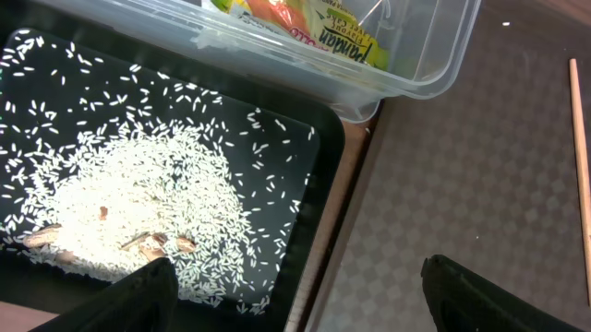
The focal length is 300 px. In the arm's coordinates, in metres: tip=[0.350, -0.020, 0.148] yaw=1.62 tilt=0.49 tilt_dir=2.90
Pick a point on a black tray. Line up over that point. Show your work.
Black tray: pixel (35, 286)
Going straight down, the gripper lands at: (268, 210)
Offset right in the picture ≈ -0.169 m
Offset up in the picture ≈ -0.054 m
Picture right, in the arm's axes = (cos(yaw), sin(yaw)) = (cos(1.62), sin(1.62)) = (-0.049, 0.999)
Picture up, in the arm's axes = (-sin(yaw), cos(yaw)) = (-0.999, -0.049)
Move = offset right × picture right + offset up × picture up = -0.169 × (-0.049, 0.999) + (-0.054) × (-0.999, -0.049) = (0.062, -0.166) m
Target = tip + move = (0.350, -0.020) + (0.062, -0.166) = (0.412, -0.186) m
Length of the move = √(0.062² + (-0.166)²) = 0.177 m
Already lined up (within 0.02 m)? 0.177 ≥ 0.02, so no
